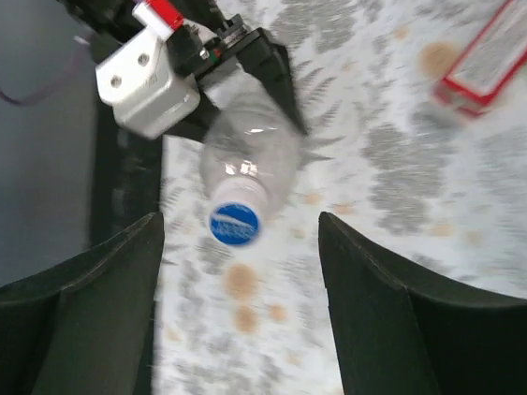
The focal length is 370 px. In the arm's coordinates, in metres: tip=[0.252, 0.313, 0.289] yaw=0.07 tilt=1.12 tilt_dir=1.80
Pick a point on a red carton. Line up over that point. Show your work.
Red carton: pixel (510, 38)
Where the gripper would land: (258, 226)
Error right in the image ≈ 0.185 m
Error up in the image ≈ 0.179 m
Image right, in the arm's axes = (cos(yaw), sin(yaw)) = (cos(0.07), sin(0.07)) = (0.998, 0.070)
Image up, in the arm's axes = (-sin(yaw), cos(yaw)) = (-0.070, 0.998)
Move = error right × image right + error up × image up = 0.185 × (0.998, 0.070) + 0.179 × (-0.070, 0.998) = (0.172, 0.192) m
Target = tip + move = (0.252, 0.313) + (0.172, 0.192) = (0.424, 0.505) m
Length of the move = √(0.172² + 0.192²) = 0.258 m
Lined up before the move (within 0.02 m)? 0.258 ≥ 0.02, so no
